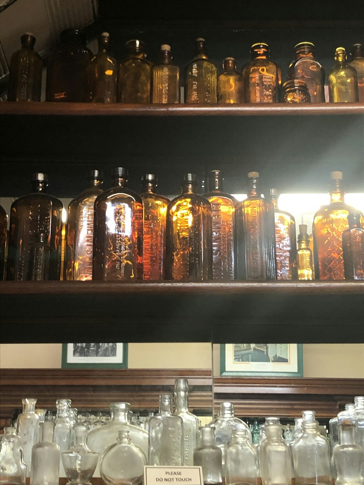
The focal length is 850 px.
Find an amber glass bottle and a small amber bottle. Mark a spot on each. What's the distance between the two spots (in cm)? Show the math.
Amber glass bottle: at (222, 227), depth: about 164.0 cm
Small amber bottle: at (25, 71), depth: about 169.3 cm
Gap in the image plane: about 49.7 cm
Depth gap = 169.3 - 164.0 = 5.3 cm
Distance = sqrt(gap in the image plane^2 + depth gap^2) = sqrt(49.7^2 + 5.3^2) = 50.0 cm
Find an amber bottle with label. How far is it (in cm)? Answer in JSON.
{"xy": [118, 231], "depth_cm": 158.7}
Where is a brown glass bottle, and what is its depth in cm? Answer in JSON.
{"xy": [81, 230], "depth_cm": 163.9}
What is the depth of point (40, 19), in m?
1.858
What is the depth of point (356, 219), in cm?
161.7
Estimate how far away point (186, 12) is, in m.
1.922
